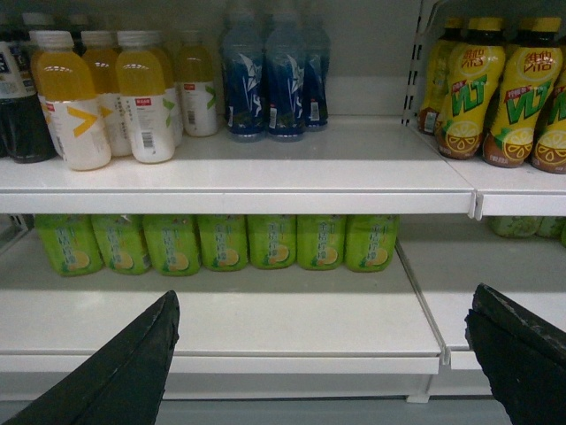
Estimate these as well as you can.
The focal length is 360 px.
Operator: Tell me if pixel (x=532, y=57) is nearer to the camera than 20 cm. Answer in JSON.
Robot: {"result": false}
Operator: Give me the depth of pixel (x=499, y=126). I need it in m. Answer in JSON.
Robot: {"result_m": 0.545}
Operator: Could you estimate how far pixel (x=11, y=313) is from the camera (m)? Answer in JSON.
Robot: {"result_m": 0.641}
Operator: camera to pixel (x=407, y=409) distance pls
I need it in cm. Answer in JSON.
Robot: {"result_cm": 67.7}
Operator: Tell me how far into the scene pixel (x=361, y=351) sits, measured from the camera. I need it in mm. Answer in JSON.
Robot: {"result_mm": 585}
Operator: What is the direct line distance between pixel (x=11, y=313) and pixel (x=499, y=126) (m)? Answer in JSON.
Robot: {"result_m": 0.894}
